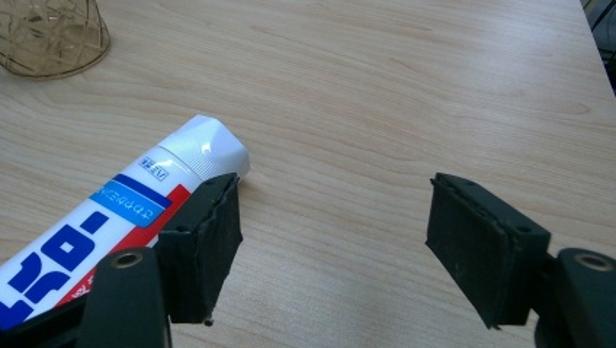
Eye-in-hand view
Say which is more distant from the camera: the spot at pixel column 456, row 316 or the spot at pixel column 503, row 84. The spot at pixel column 503, row 84.
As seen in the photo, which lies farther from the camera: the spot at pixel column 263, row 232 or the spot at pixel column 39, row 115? The spot at pixel column 39, row 115.
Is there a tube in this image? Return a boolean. True
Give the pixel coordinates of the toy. I can't tell, because I don't see any toy.
